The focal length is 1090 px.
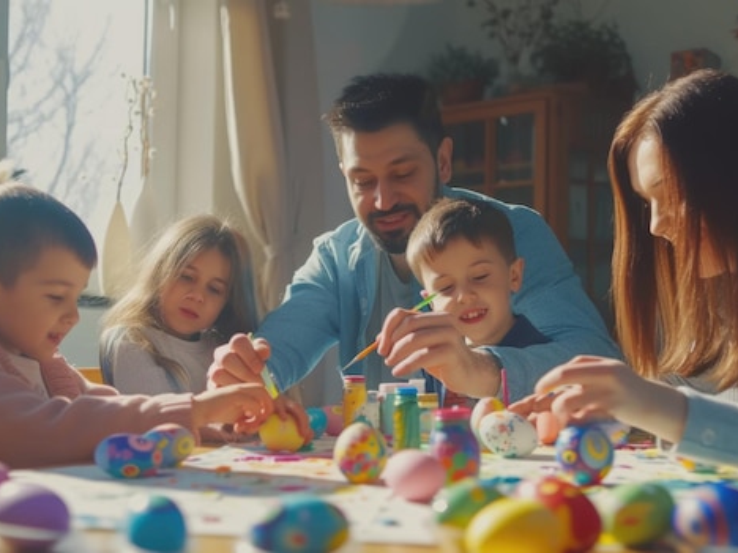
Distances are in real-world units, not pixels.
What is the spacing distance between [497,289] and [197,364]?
27.5 inches

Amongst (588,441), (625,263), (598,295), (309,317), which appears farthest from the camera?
(598,295)

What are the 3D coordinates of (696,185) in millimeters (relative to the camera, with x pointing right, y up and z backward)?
(404, 113, -1365)

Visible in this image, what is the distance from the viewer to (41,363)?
1.48 metres

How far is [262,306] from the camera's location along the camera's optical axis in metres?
3.21

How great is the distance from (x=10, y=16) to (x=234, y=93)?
2.23ft

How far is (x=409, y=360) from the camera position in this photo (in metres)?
1.38

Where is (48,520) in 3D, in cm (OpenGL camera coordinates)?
(-21, -16, -70)

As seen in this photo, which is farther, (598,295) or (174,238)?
(598,295)

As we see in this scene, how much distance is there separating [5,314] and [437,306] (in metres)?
0.77

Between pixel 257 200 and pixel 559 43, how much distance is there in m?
1.54

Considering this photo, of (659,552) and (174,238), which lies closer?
(659,552)

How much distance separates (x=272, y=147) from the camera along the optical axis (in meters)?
3.35

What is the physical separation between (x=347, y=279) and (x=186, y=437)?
110cm

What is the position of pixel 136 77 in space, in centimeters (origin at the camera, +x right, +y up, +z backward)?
(-73, 62, -341)

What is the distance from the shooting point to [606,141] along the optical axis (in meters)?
4.14

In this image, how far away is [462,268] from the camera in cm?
185

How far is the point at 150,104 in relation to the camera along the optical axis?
3383 millimetres

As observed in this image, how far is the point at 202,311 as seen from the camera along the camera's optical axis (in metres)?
2.26

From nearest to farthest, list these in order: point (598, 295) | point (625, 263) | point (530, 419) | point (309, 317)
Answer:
point (530, 419), point (625, 263), point (309, 317), point (598, 295)

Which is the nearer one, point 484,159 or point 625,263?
point 625,263

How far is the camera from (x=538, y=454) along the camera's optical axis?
1.27 meters

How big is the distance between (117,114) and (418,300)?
5.30ft
